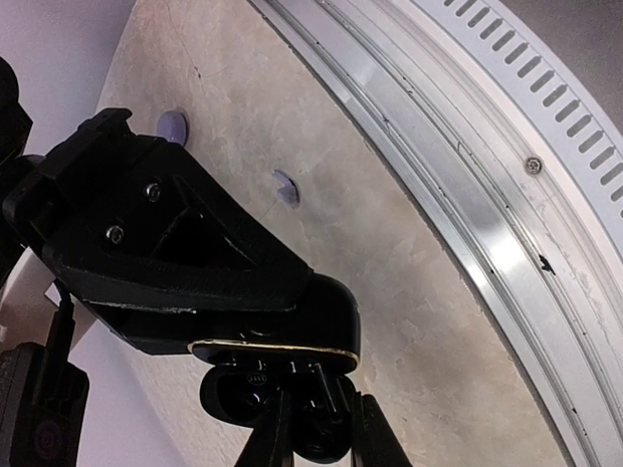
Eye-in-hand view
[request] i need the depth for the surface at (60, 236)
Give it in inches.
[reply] roughly 4 inches
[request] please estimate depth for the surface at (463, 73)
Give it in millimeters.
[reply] roughly 186 millimeters
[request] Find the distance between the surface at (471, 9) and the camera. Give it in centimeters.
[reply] roughly 17 centimeters
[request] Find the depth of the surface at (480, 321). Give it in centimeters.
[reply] roughly 21 centimeters
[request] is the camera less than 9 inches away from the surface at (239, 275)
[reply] yes
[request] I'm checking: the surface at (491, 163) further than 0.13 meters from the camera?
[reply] yes
